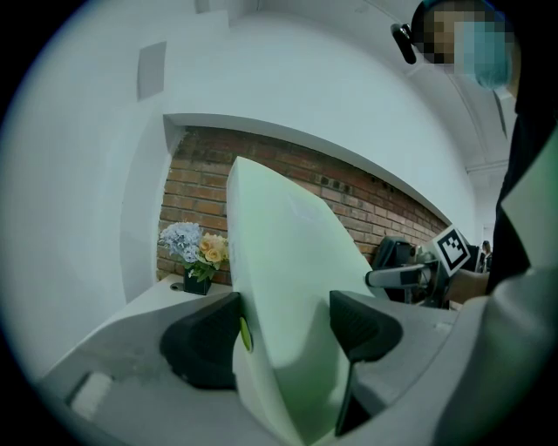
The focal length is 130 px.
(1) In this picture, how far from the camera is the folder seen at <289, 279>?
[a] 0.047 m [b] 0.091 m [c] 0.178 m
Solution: b
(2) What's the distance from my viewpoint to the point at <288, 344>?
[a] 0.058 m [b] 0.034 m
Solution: a
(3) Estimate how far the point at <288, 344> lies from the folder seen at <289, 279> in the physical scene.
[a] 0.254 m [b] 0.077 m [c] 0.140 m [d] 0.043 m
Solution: d
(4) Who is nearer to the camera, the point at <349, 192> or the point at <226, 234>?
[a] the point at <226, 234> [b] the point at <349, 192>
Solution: a
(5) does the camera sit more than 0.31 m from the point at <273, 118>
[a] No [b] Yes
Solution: b
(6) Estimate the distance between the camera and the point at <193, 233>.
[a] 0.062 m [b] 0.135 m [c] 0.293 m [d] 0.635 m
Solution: c
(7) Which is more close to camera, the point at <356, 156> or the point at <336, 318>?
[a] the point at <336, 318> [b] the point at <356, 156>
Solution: a
